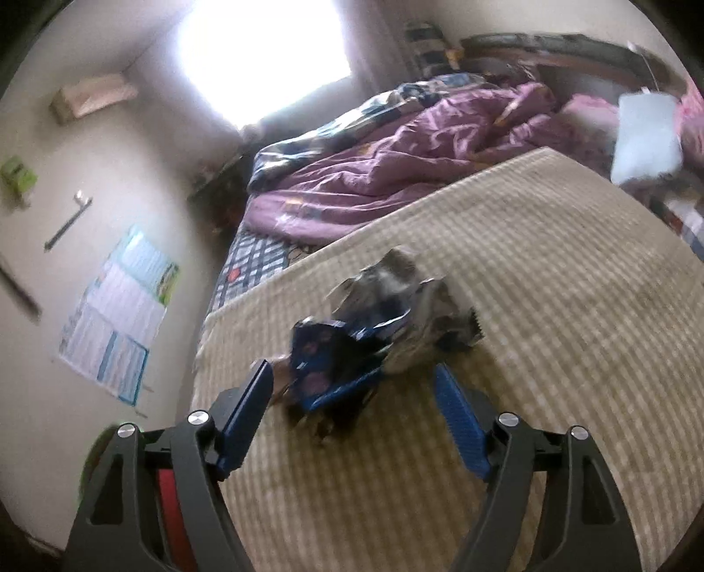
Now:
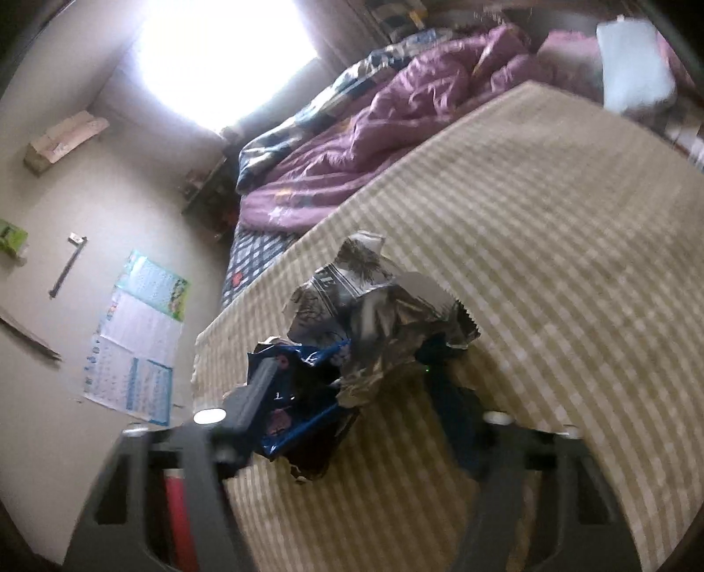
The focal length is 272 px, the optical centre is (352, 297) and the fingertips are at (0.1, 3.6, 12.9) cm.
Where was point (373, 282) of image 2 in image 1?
[409, 285]
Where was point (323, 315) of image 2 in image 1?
[367, 302]
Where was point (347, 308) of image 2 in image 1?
[387, 300]
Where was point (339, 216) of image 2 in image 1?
[370, 231]
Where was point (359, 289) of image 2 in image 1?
[397, 288]
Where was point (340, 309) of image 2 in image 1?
[382, 300]
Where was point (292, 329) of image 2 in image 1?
[339, 309]
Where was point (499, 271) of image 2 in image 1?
[501, 294]
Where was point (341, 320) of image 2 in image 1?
[382, 308]
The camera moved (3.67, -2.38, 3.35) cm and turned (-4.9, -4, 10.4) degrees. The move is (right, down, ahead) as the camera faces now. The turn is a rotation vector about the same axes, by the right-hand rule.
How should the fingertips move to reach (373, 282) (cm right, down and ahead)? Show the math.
Same point in image 1: (409, 285)
Lens distortion: small
With the camera's turn undone = (409, 285) rotated by (4.9, 4, -10.4) degrees = (424, 249)
Parallax in x = 424 - 373 = 51 px
Pixels from centre = 424 - 352 = 72 px
Depth = (focal length * move right - pixels from centre * move ahead) / parallax = (272 * 3.67 - 72 * 3.35) / 51 = (998.24 - 241.2) / 51 = 757.04 / 51 = 14.8 cm
Right of the camera = (x - centre x) * depth / focal length = (373 - 352) * 14.8 / 272 = 1.1 cm
Down from the camera = (y - centre y) * depth / focal length = (282 - 297) * 14.8 / 272 = -0.8 cm
Offset = (right, down, depth) - fingertips = (1.1, -0.8, 14.8) - (0.1, 3.6, 12.9) = (1.0, -4.4, 1.9) cm
If I closed now, would that point be between the fingertips? no
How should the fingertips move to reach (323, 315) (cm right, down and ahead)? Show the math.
Same point in image 1: (367, 302)
Lens distortion: small
With the camera's turn undone = (367, 302) rotated by (4.9, 4, -10.4) degrees = (385, 274)
Parallax in x = 385 - 323 = 62 px
Pixels from centre = 385 - 352 = 33 px
Depth = (focal length * move right - pixels from centre * move ahead) / parallax = (272 * 3.67 - 33 * 3.35) / 62 = (998.24 - 110.55) / 62 = 887.69 / 62 = 14.3 cm
Right of the camera = (x - centre x) * depth / focal length = (323 - 352) * 14.3 / 272 = -1.5 cm
Down from the camera = (y - centre y) * depth / focal length = (315 - 297) * 14.3 / 272 = 0.9 cm
Offset = (right, down, depth) - fingertips = (-1.5, 0.9, 14.3) - (0.1, 3.6, 12.9) = (-1.6, -2.7, 1.4) cm
If I closed now, would that point be between the fingertips? no
